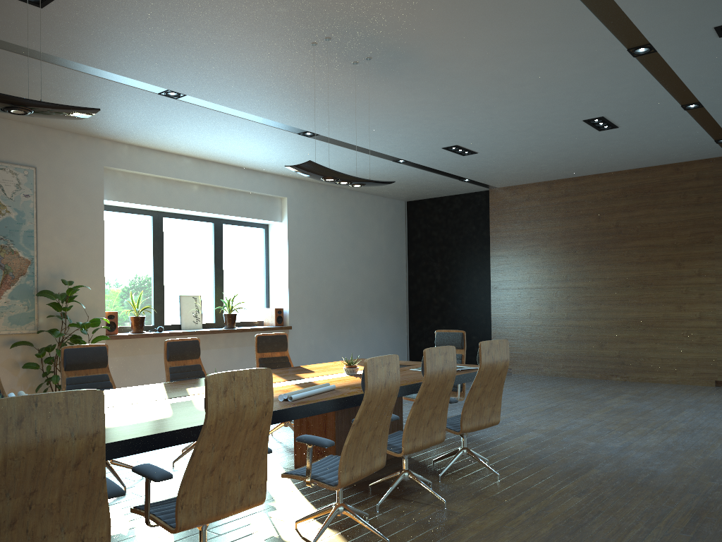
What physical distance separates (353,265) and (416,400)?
27.9ft

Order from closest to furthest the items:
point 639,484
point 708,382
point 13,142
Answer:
point 639,484
point 13,142
point 708,382

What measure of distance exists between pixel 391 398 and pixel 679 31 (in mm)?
4142

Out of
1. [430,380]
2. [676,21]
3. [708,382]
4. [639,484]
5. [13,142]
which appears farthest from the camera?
[708,382]

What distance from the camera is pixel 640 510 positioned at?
13.9 feet

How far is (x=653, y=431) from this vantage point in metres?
6.77

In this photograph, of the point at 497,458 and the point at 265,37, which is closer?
the point at 265,37

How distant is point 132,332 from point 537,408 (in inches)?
226

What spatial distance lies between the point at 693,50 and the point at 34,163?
742 cm

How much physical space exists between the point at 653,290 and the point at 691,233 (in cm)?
109

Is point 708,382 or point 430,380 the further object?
point 708,382

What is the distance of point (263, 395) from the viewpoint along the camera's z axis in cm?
307

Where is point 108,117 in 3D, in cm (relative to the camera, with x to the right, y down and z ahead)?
(-304, -219, 751)

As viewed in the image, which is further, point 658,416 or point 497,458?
point 658,416

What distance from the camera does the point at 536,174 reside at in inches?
444

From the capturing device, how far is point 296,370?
6.05 m

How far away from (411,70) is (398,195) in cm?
705

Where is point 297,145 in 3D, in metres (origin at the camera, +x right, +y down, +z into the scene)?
(-0.92, -2.21, 8.97)

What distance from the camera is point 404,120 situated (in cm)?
781

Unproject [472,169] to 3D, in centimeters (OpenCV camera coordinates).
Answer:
(192, -225, 1073)

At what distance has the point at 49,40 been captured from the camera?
533 centimetres

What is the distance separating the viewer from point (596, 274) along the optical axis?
11313 mm

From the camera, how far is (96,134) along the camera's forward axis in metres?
8.24
